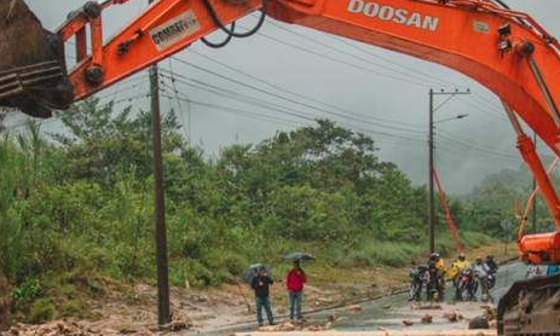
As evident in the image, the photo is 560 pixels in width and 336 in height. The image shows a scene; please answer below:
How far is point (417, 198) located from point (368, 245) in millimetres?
14948

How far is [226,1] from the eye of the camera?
881 cm

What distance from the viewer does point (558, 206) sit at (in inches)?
403

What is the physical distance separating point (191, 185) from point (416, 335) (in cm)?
2549

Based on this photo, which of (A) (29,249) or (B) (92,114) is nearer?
(A) (29,249)

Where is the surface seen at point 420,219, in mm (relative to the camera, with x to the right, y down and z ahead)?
(9155, 3356, 57122)

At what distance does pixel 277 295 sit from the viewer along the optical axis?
1133 inches

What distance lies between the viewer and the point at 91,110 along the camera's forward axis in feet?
142

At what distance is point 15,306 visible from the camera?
21221 millimetres

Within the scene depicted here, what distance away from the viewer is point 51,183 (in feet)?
99.5

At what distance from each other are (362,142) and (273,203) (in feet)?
58.7

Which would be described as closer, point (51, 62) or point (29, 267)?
point (51, 62)

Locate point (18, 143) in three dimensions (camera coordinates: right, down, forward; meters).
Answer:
(-6.66, -0.64, 22.97)

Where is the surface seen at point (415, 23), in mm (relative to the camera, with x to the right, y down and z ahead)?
(1495, -1596, 9632)

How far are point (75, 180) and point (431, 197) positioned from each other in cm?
1528

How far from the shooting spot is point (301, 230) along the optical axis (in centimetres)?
4170

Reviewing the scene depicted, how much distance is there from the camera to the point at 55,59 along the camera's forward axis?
7.61 metres

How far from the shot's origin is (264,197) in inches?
1746

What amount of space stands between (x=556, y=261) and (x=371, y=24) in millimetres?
3611

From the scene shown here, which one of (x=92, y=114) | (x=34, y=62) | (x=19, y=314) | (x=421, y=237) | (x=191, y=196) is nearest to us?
(x=34, y=62)

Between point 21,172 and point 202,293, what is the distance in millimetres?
6661

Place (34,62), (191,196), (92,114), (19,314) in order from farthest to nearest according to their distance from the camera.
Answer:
(92,114) > (191,196) > (19,314) > (34,62)

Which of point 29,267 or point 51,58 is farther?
point 29,267
